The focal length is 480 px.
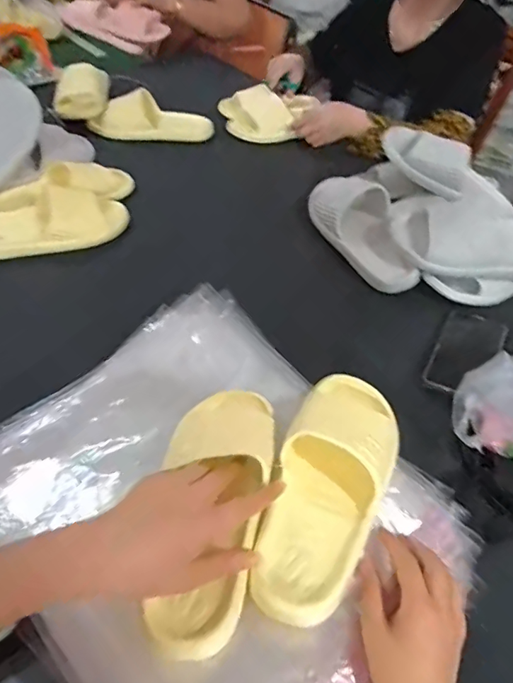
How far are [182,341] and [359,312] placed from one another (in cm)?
32.2

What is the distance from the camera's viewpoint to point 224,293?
0.550m

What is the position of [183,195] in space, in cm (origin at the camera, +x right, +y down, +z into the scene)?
(-16.7, -33.5, 109.3)

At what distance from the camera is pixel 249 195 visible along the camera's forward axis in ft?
3.627

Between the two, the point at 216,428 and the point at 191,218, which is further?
the point at 191,218

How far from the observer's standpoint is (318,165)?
106.7 cm

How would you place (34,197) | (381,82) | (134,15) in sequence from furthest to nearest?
(134,15)
(381,82)
(34,197)

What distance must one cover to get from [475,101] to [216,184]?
2.269ft

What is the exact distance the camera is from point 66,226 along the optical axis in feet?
2.493

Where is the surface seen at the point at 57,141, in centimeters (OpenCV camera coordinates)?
(-37.6, -38.0, 90.3)

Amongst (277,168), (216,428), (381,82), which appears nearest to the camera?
(216,428)

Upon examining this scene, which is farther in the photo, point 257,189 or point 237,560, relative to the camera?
point 257,189

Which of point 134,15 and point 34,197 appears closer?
point 34,197

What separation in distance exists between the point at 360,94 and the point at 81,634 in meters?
1.286

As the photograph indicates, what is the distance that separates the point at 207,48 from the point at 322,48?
64.6 cm

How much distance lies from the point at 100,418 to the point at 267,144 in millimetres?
786

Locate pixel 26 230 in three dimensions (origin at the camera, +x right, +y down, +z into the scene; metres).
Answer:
(-0.362, -0.175, 0.750)

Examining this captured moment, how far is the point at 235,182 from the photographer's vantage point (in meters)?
1.091

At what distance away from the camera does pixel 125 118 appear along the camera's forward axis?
1019mm

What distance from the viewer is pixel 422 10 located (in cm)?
108.1

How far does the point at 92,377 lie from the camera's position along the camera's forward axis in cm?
53.7

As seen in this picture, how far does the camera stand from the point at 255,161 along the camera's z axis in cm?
107.9

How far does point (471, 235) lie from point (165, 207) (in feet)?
2.182
